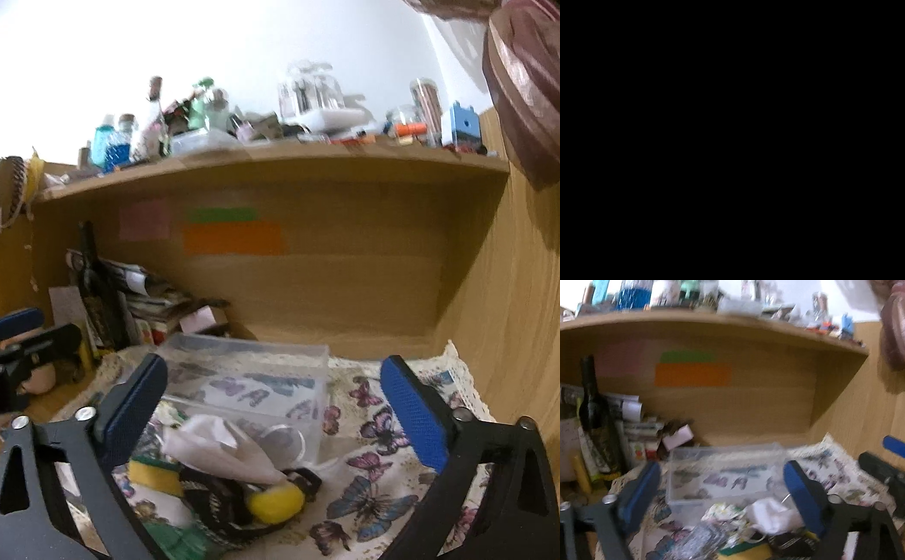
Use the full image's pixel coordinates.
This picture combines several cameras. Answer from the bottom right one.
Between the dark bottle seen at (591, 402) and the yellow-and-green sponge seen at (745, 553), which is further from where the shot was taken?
dark bottle
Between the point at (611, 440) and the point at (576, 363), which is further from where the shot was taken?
point at (576, 363)
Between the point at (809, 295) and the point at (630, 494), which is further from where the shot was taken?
point at (809, 295)
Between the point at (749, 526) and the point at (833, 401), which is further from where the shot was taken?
point at (833, 401)
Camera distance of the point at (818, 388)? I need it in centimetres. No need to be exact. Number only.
57
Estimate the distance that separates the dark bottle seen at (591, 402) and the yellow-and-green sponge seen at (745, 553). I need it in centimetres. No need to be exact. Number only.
34
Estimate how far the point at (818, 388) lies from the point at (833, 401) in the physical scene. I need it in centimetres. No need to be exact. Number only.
8
